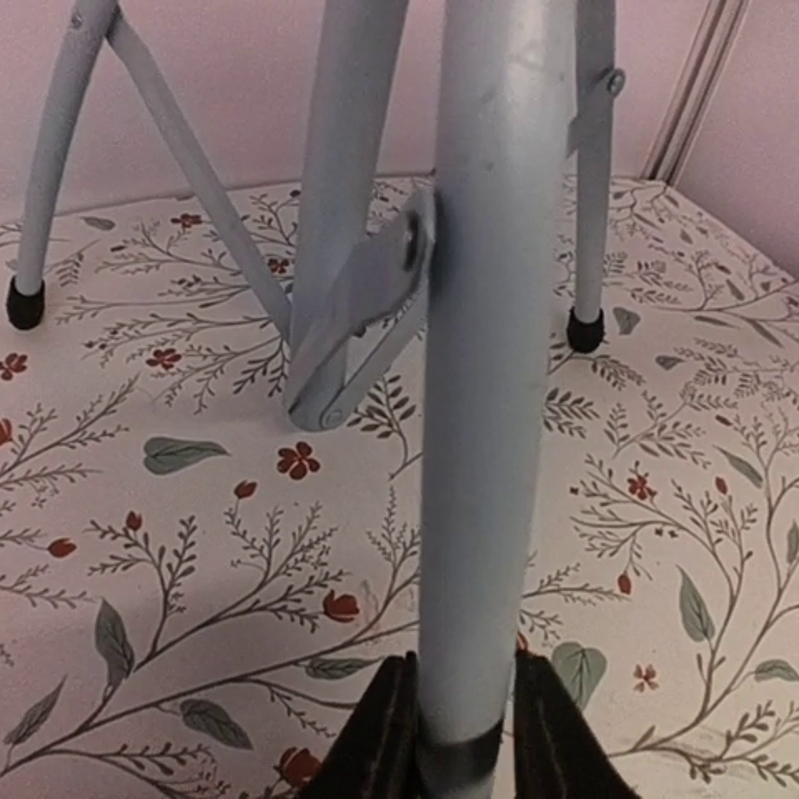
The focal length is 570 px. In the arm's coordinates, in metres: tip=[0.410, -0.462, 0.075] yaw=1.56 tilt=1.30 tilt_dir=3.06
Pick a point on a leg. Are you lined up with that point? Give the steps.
Leg: pixel (506, 50)
Where the gripper would land if lowered straight down: (467, 679)
Gap right in the image: about -0.021 m (measured in the arm's xy plane; from this camera angle, the point appears right of the landing spot)
Gap up in the image: about 0.025 m
Image right, in the arm's axes = (cos(yaw), sin(yaw)) = (cos(1.56), sin(1.56)) = (0.011, 1.000)
Image up, in the arm's axes = (-sin(yaw), cos(yaw)) = (-1.000, 0.011)
Move = gap right * image right + gap up * image up = -0.021 * (0.011, 1.000) + 0.025 * (-1.000, 0.011) = (-0.025, -0.021) m
New position = tip + move = (0.410, -0.462) + (-0.025, -0.021) = (0.385, -0.483) m
Length of the move = sqrt((-0.025)^2 + (-0.021)^2) = 0.033 m
Lined up (within 0.02 m)? 0.033 >= 0.02, so no
